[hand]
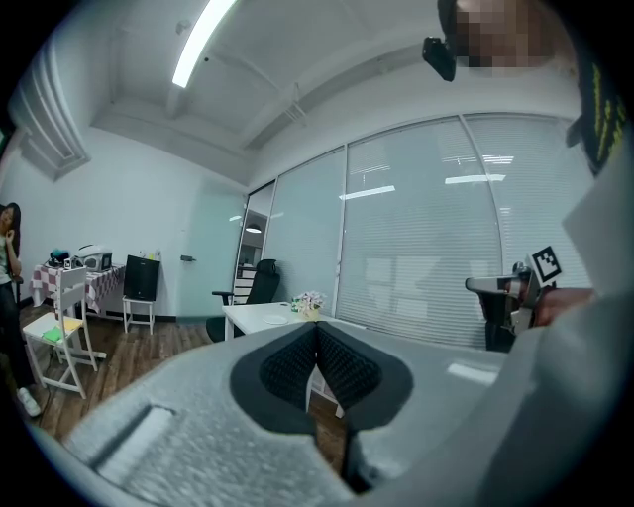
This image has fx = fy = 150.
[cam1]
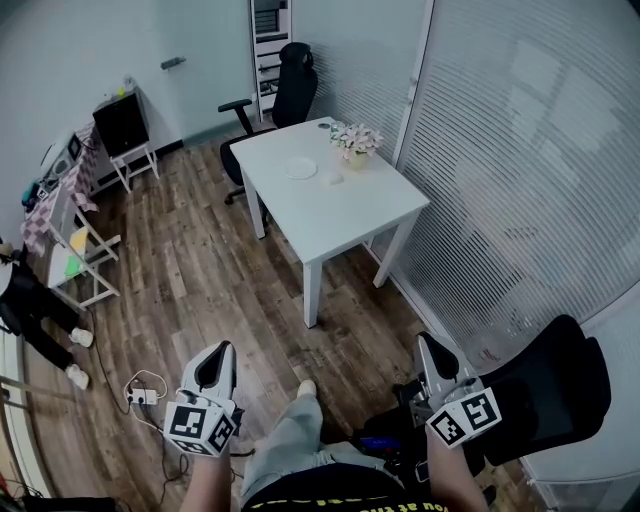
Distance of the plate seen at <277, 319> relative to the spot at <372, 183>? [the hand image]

1.25 m

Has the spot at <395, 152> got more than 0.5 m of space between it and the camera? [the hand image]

yes

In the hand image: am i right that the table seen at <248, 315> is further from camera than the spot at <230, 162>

no

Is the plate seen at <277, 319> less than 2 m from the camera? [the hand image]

yes

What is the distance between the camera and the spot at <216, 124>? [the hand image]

2.04 m

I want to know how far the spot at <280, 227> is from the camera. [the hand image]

1.77 m

